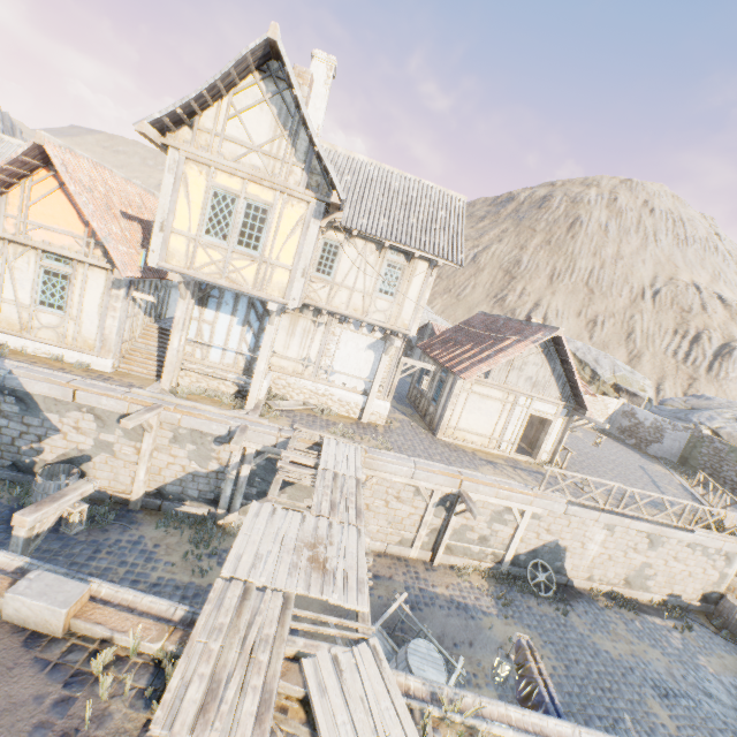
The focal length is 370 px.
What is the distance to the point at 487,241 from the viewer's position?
77.3 metres

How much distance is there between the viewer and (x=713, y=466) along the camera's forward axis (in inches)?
974

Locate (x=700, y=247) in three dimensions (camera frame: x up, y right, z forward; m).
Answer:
(24.03, 65.70, 72.88)

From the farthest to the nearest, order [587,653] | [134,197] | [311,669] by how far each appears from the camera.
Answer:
[134,197] > [587,653] > [311,669]

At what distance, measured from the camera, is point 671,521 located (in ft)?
48.0

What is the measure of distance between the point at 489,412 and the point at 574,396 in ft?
12.6

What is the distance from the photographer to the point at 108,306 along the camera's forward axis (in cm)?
1184

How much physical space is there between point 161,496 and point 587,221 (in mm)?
86517

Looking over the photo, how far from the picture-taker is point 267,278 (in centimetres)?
1039

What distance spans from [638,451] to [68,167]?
35903 mm

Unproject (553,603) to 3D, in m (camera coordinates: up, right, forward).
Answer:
(-8.34, 6.54, 13.05)

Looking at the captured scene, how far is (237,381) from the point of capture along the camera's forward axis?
1275 cm

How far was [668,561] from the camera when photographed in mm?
14859

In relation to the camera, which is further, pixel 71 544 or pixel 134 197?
pixel 134 197

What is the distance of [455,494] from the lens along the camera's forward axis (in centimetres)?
1286

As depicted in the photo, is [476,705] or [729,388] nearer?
[476,705]

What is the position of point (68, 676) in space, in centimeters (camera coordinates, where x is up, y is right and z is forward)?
(-344, -335, 412)

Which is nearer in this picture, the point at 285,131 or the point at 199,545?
the point at 285,131

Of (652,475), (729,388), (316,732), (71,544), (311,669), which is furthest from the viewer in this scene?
(729,388)

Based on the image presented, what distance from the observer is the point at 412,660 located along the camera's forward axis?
720 cm

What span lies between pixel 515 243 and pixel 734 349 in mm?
38701

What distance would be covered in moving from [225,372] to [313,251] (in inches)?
205

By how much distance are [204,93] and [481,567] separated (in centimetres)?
1669
